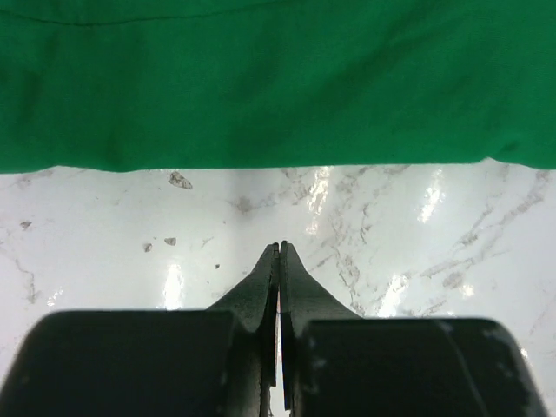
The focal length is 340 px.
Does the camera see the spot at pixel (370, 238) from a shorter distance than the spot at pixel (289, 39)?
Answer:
No.
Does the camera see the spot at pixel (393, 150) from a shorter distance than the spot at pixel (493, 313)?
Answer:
Yes.
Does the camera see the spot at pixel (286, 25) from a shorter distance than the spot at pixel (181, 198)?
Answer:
Yes.
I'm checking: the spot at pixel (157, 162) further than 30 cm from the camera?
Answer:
No.
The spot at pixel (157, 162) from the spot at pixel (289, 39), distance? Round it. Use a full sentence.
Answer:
Measured point to point, the spot at pixel (157, 162) and the spot at pixel (289, 39) are 7 cm apart.
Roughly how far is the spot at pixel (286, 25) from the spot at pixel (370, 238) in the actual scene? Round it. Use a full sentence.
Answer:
distance from the spot at pixel (286, 25) to the spot at pixel (370, 238) is roughly 11 cm
